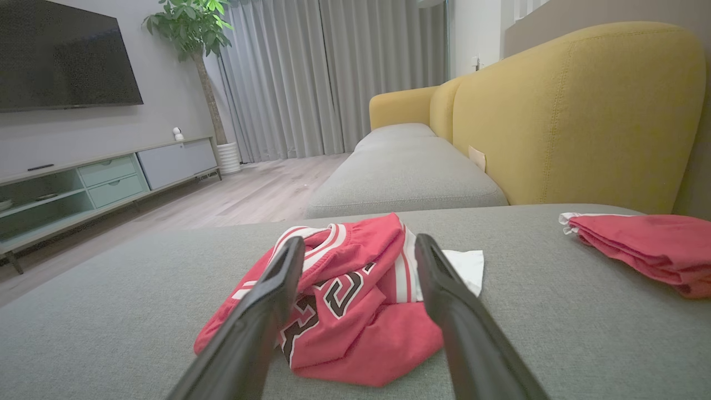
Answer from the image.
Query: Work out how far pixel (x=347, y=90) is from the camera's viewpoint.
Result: ~367 cm.
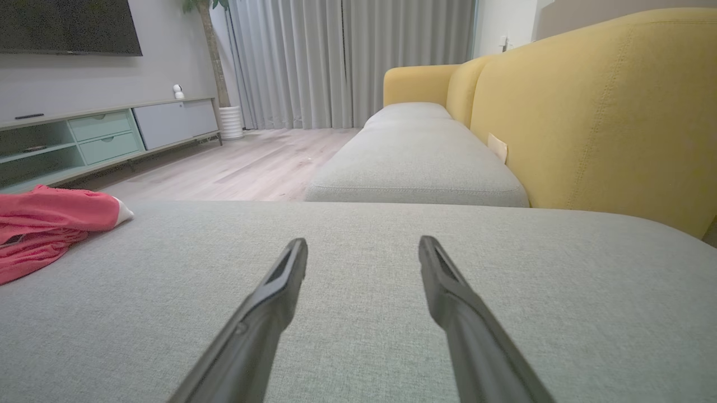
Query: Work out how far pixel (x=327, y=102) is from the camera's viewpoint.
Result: ~374 cm.
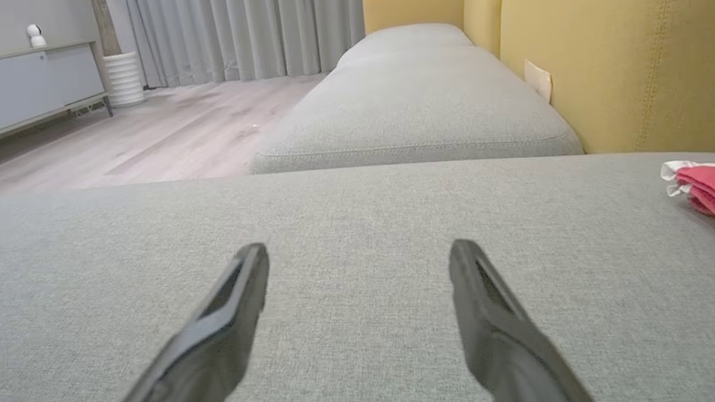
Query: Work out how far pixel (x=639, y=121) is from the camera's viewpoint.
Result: ~62 cm.
